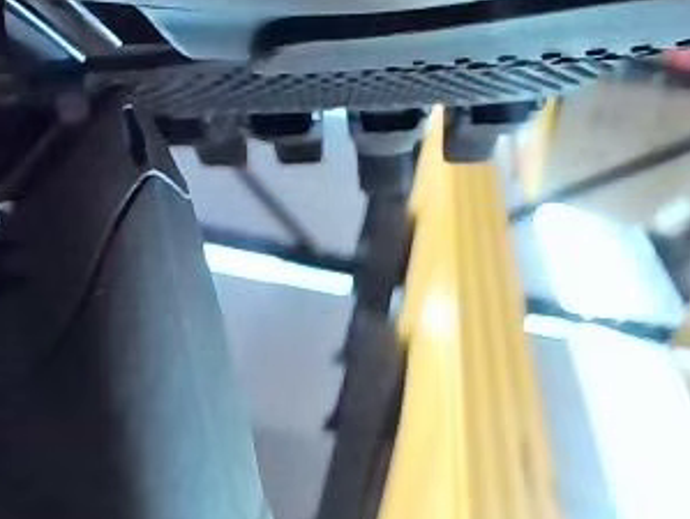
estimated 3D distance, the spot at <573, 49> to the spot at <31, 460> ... 6.8 cm
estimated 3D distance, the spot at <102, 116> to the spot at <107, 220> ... 1.3 cm
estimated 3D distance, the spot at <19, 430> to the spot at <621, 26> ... 6.8 cm
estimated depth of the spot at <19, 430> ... 5.1 cm
